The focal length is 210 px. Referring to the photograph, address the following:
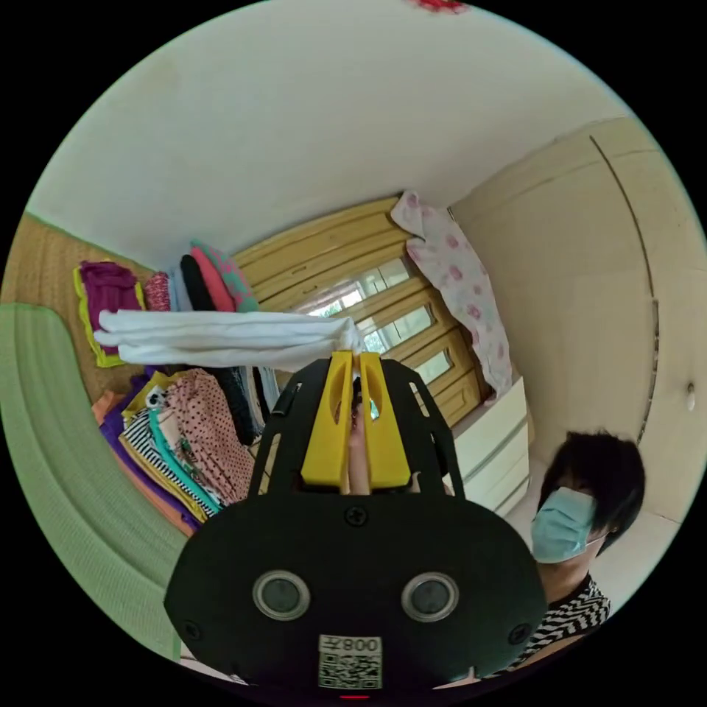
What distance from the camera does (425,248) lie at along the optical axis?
1406 millimetres

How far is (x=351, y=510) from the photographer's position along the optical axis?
0.158 ft

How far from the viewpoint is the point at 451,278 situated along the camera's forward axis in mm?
1415

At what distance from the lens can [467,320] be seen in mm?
1392

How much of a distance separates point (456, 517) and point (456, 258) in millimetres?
1799

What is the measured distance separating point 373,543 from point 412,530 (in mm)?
11

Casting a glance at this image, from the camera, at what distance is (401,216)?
1.359 metres

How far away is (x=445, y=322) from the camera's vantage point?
154.7 cm

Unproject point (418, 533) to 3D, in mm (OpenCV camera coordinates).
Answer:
(16, 46, 42)

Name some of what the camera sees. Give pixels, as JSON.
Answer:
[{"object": "white short sleeve", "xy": [221, 339]}]

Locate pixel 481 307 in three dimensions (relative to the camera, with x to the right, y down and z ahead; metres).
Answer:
(0.973, -0.413, 1.426)

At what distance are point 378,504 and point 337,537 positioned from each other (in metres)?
0.015

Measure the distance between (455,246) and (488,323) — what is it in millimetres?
677

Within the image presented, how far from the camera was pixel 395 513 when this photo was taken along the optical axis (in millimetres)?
47

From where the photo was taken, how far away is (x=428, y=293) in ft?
4.922
